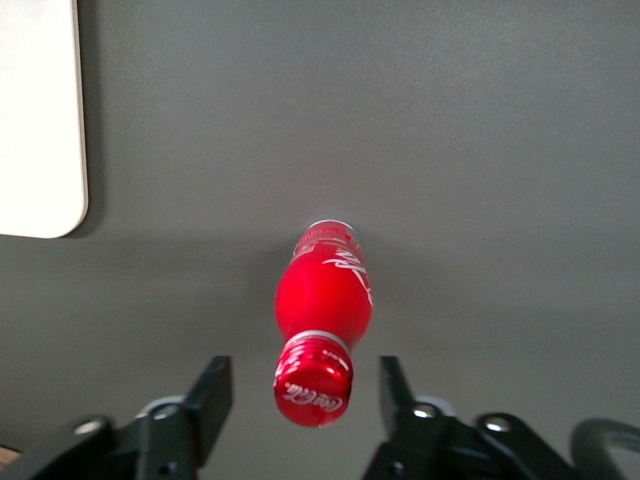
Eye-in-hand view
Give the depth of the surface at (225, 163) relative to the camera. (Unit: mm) About 290 mm
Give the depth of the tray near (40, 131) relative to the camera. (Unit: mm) About 288 mm
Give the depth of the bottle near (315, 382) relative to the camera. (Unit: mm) About 127 mm
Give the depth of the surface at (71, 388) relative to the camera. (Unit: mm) About 335 mm
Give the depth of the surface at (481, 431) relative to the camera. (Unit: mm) About 96 mm
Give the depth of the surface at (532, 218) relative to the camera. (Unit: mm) About 290 mm
